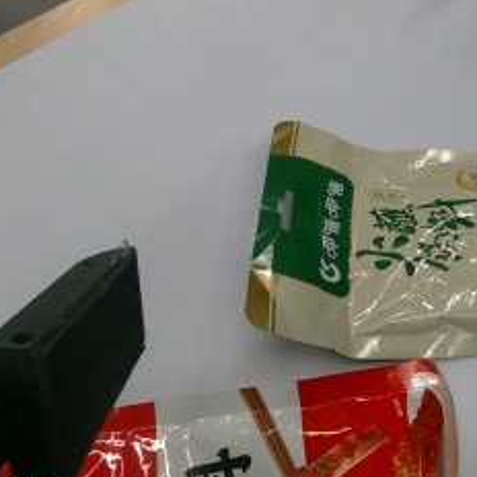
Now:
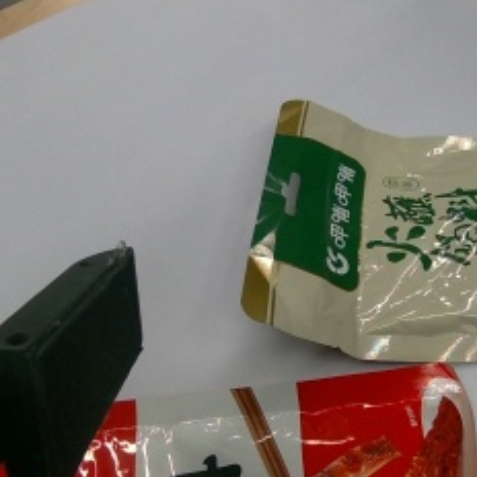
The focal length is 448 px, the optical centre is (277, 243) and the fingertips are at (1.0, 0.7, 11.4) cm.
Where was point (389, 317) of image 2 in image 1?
[378, 320]
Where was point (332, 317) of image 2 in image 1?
[326, 322]
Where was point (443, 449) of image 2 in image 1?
[425, 434]
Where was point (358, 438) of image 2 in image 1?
[353, 428]
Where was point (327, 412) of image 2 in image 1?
[325, 406]
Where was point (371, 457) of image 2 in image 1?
[363, 443]
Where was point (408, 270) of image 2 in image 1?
[393, 276]
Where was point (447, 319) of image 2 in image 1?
[429, 320]
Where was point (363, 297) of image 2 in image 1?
[354, 302]
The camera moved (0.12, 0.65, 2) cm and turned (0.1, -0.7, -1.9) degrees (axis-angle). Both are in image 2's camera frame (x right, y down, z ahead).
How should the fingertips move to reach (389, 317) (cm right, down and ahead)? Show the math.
In image 1: (378, 320)
Lens distortion: small
Without the rotation = (378, 320) rotated by (-0.1, 0.7, 1.9) degrees = (381, 324)
Shift in x = 381 − 389 = -8 px, too small to triangulate
Depth ≈ 17.7 cm
Right of the camera = (x − centre x) × depth ÷ focal length = (389 − 277) × 17.7 ÷ 448 = 4.4 cm
Down from the camera = (y − centre y) × depth ÷ focal length = (317 − 243) × 17.7 ÷ 448 = 2.9 cm
Offset = (right, down, depth) − fingertips = (4.4, 2.9, 17.7) − (1.0, 0.7, 11.4) = (3.4, 2.2, 6.3) cm
Between the fingers? no
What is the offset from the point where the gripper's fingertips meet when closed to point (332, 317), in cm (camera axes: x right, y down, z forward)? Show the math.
In image 1: (326, 322)
Lens distortion: small
Without the rotation = (326, 322) rotated by (-0.1, 0.7, 1.9) degrees = (329, 325)
Shift in y = 325 − 317 = 8 px, too small to triangulate
Depth ≈ 17.1 cm
Right of the camera = (x − centre x) × depth ÷ focal length = (332 − 277) × 17.1 ÷ 448 = 2.1 cm
Down from the camera = (y − centre y) × depth ÷ focal length = (317 − 243) × 17.1 ÷ 448 = 2.8 cm
Offset = (right, down, depth) − fingertips = (2.1, 2.8, 17.1) − (1.0, 0.7, 11.4) = (1.1, 2.1, 5.7) cm
Between the fingers? no
